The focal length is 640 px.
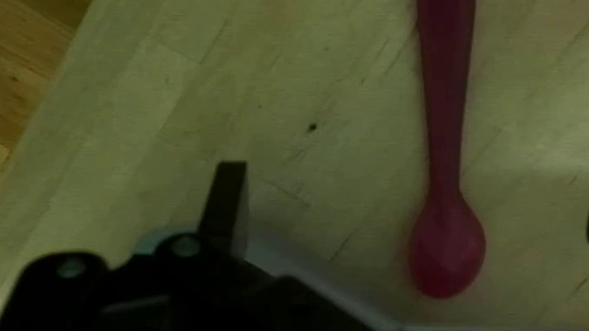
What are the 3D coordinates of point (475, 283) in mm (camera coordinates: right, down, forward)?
(83, 54, 298)

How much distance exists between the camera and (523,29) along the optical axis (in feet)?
0.795

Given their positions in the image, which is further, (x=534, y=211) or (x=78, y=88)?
(x=534, y=211)

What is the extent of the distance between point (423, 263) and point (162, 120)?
12.7 centimetres

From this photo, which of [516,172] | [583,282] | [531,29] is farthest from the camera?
[583,282]

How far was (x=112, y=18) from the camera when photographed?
23.3cm

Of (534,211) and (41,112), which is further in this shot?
(534,211)

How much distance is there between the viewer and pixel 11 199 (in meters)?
0.267

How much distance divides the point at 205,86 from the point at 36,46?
1007 millimetres

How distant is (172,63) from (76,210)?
79mm

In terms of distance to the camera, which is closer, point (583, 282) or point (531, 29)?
point (531, 29)

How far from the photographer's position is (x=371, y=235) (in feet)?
0.929

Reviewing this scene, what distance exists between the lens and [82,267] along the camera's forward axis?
10.9cm

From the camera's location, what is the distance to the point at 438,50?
240mm

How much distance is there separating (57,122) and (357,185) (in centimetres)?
12.4

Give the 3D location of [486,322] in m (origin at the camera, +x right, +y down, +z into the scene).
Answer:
(0.091, 0.074, 0.309)

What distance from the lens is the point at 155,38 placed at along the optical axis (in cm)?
23.8

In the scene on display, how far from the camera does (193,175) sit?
0.266 m

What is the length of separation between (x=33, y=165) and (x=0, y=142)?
107.9cm

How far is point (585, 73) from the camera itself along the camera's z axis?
9.93 inches

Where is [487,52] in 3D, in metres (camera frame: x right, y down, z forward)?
(0.075, -0.044, 0.246)

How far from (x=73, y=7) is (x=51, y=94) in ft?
3.086

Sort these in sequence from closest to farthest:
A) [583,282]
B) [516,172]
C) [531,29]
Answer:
[531,29]
[516,172]
[583,282]
